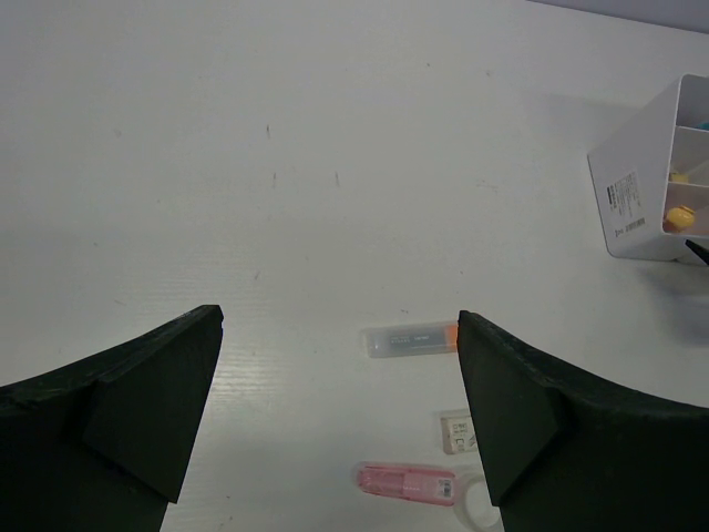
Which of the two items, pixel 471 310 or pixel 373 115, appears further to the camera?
pixel 373 115

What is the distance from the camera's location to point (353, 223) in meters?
0.438

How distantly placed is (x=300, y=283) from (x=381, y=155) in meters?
0.171

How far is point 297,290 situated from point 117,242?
0.163 metres

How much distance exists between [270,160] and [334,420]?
0.258 m

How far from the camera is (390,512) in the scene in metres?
0.360

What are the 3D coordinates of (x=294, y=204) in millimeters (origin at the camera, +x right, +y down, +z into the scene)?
(-59, -65, 429)

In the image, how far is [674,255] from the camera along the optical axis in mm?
495

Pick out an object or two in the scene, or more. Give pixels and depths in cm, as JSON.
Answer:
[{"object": "containers", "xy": [637, 194], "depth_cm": 46.3}, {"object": "orange-capped highlighter", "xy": [412, 338], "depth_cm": 40.4}]

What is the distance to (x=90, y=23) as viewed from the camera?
0.441 m

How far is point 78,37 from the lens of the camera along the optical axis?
0.434m

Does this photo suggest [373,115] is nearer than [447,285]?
No

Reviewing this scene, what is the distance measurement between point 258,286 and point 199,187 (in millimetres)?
112

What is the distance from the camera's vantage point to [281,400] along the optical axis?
0.369m

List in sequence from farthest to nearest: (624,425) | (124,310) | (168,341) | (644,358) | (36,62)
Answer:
(644,358)
(36,62)
(124,310)
(168,341)
(624,425)

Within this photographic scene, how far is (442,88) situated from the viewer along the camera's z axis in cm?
52.2

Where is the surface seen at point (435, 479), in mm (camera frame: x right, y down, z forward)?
(69, 178, 368)

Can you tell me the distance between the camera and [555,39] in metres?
0.600
